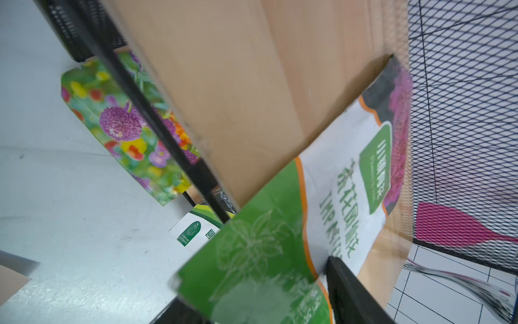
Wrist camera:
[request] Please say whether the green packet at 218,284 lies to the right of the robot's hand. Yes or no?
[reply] no
